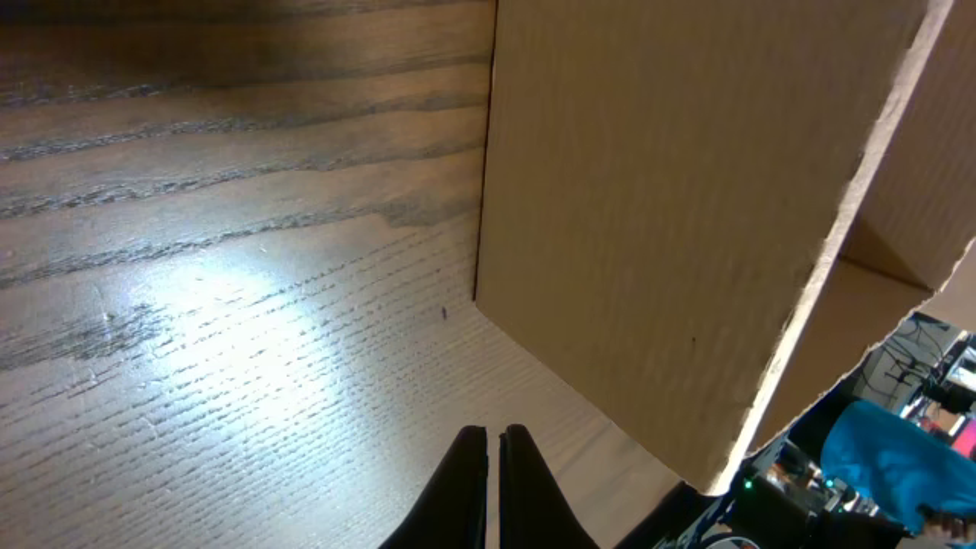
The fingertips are 7.5 cm off the table.
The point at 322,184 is 0.0 cm above the table.
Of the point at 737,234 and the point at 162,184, the point at 737,234 is higher.
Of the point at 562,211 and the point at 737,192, the point at 562,211 is lower.
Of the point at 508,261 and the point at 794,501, the point at 508,261 is lower.
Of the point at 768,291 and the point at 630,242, the point at 630,242 is lower.
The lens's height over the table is 12.5 cm.
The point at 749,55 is 7.7 cm above the table.
